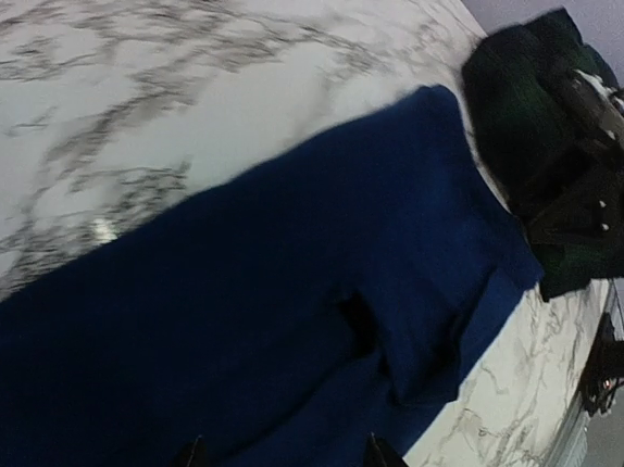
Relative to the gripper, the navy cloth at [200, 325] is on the left.
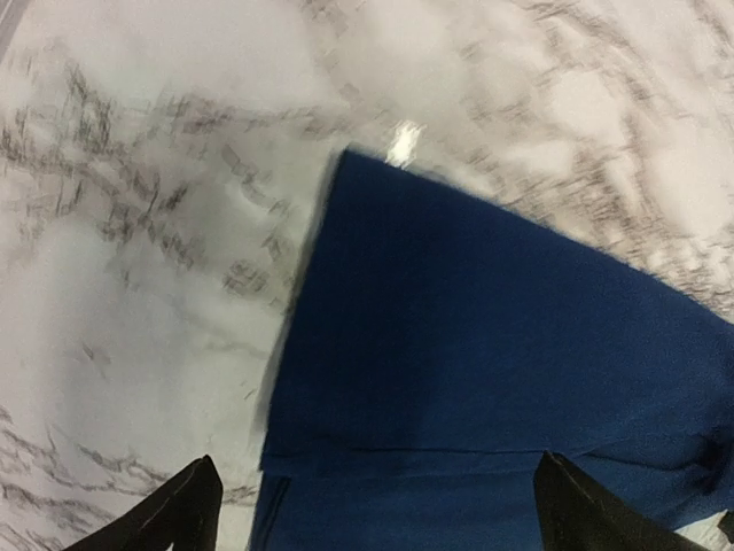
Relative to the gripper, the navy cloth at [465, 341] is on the right.
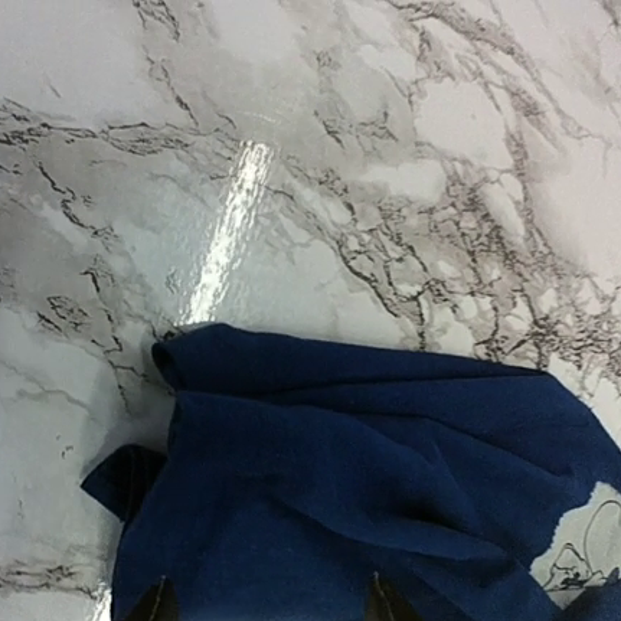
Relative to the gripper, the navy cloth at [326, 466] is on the right.
